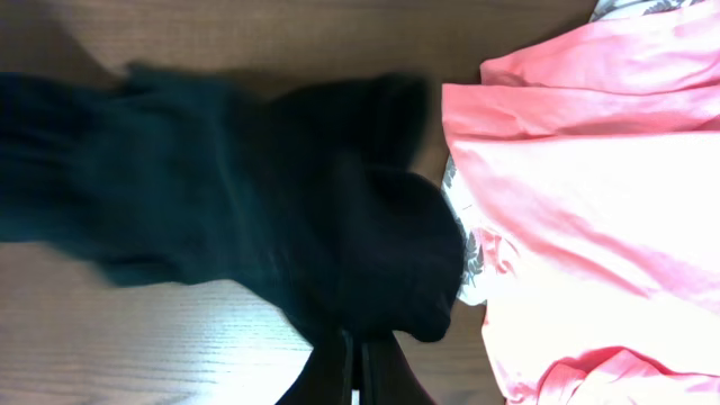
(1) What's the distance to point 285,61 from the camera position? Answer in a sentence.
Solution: The camera is separated from point 285,61 by 34.8 cm.
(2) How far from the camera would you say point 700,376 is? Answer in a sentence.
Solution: The camera depth at point 700,376 is 30.4 cm.
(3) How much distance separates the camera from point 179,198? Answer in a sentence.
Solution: Point 179,198 is at a depth of 32.6 cm.
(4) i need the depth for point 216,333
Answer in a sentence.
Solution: From the lens, point 216,333 is about 34.6 cm away.
